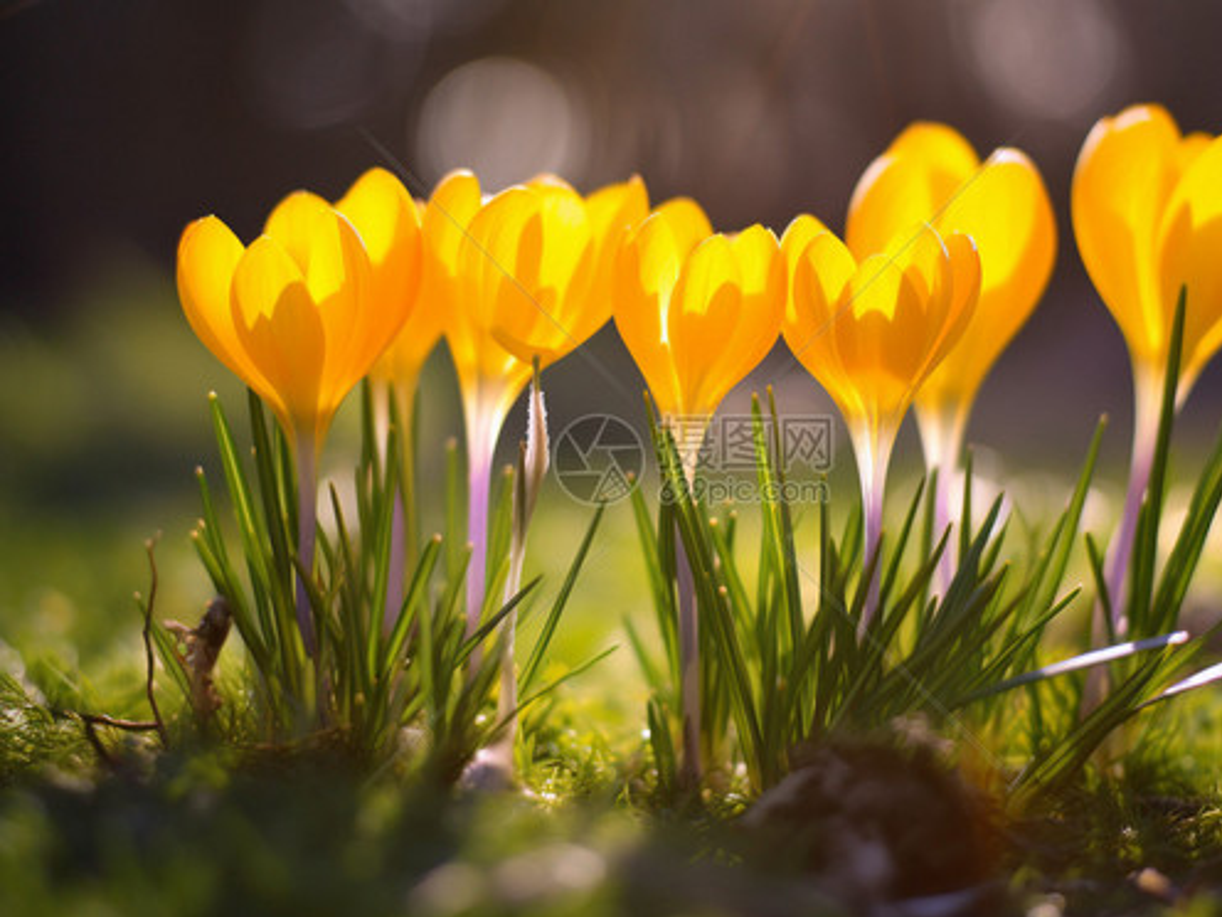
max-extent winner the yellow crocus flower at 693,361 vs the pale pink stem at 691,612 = The yellow crocus flower.
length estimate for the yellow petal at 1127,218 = 51 mm.
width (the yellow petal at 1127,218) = 18 mm.
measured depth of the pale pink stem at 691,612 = 282 mm.
